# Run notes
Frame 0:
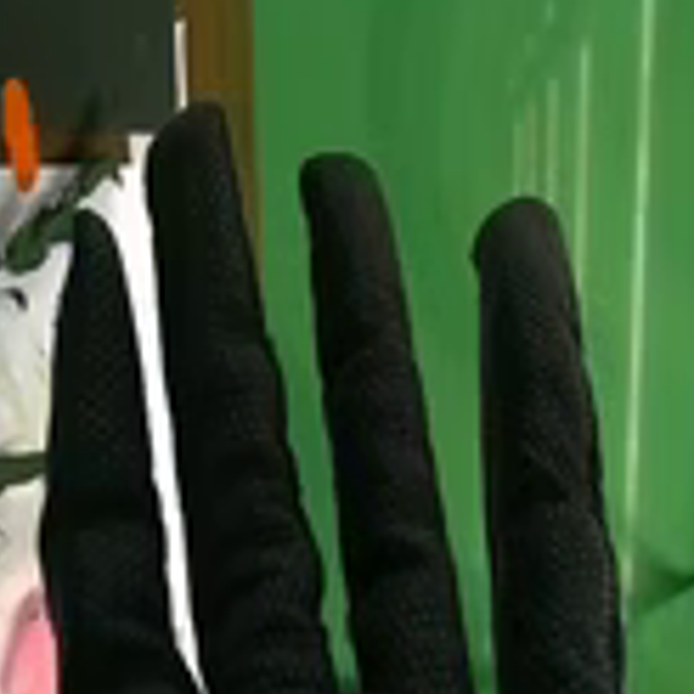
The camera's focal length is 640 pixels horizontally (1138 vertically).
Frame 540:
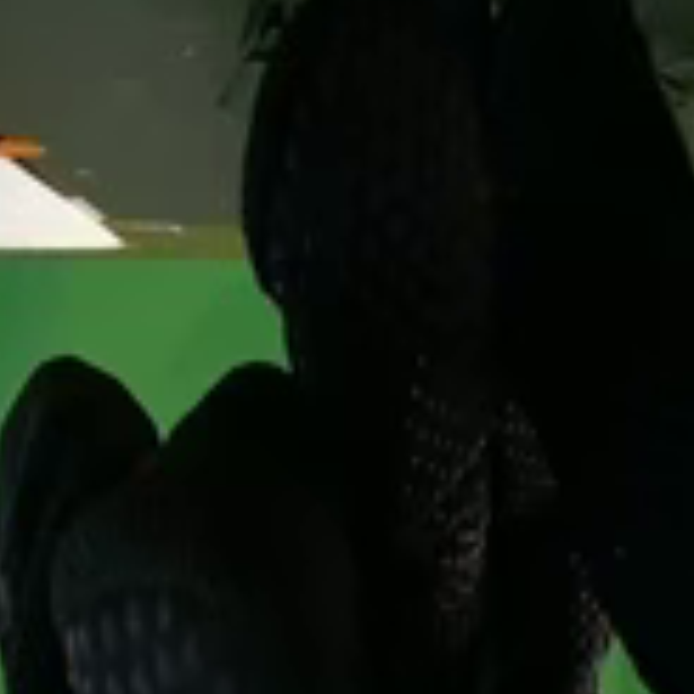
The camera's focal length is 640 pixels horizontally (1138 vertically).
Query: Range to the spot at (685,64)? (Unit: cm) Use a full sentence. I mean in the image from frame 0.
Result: The spot at (685,64) sits 116.2 cm from the camera.
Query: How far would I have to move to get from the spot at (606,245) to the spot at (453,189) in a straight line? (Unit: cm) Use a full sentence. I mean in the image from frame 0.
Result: In the real scene, the spot at (606,245) and the spot at (453,189) are separated by 28.7 cm, point to point.
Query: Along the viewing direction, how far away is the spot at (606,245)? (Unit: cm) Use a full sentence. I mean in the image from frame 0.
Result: The depth at the spot at (606,245) is 118.9 cm.
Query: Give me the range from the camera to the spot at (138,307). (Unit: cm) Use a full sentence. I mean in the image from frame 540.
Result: The range from the camera to the spot at (138,307) is 126.3 cm.
